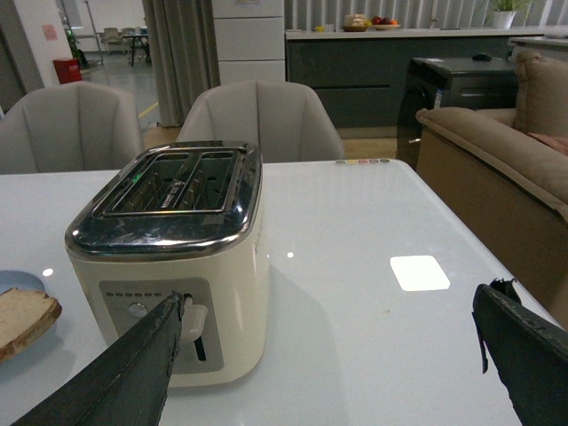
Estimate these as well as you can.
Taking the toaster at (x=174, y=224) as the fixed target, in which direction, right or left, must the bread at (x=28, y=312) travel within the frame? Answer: right
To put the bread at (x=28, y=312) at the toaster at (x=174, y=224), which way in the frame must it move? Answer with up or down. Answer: up
